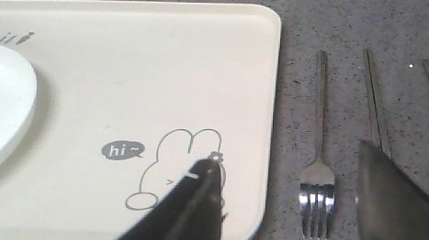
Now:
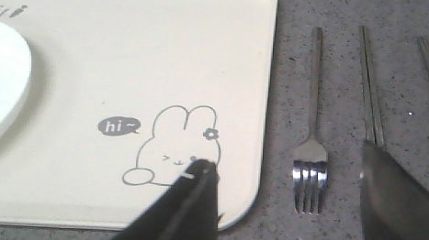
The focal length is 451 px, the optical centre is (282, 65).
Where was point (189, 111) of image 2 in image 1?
[194, 134]
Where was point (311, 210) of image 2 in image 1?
[319, 235]
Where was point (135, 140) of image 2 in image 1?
[139, 164]
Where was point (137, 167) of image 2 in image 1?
[140, 191]
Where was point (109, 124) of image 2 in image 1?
[113, 148]
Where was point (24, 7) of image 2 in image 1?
[31, 34]
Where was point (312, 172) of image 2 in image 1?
[320, 196]
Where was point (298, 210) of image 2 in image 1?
[305, 235]
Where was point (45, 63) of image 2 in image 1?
[50, 88]
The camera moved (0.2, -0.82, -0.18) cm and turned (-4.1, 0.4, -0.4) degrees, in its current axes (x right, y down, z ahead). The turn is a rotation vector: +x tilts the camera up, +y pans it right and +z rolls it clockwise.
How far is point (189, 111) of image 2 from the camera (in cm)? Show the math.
Match in image 1: (194, 134)
Lens distortion: small
With the camera's turn undone = (194, 134) rotated by (4.1, -0.4, 0.4) degrees = (191, 101)
Parallax in y = 101 - 111 = -10 px
Pixels from centre = 101 - 65 = 36 px
Depth = (focal length × move down - pixels from centre × move ahead) / parallax = (451 × (-0.82) - 36 × (-0.18)) / (-10) = (-369.82 - (-6.48)) / (-10) = -363.34 / (-10) = 36.3 cm
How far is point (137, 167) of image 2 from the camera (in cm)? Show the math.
Match in image 1: (140, 191)
Lens distortion: small
With the camera's turn undone = (140, 191) rotated by (4.1, -0.4, 0.4) degrees = (138, 156)
Parallax in y = 156 - 167 = -11 px
Pixels from centre = 156 - 65 = 91 px
Depth = (focal length × move down - pixels from centre × move ahead) / parallax = (451 × (-0.82) - 91 × (-0.18)) / (-11) = (-369.82 - (-16.38)) / (-11) = -353.44 / (-11) = 32.1 cm
